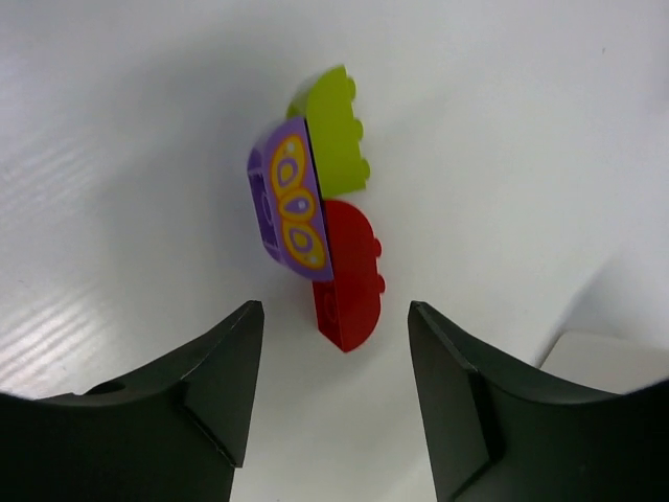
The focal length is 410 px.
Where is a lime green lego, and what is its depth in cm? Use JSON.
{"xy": [324, 99], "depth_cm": 15.5}
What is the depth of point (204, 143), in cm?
16.6
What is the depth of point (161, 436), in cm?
6.5
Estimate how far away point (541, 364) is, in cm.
25.4
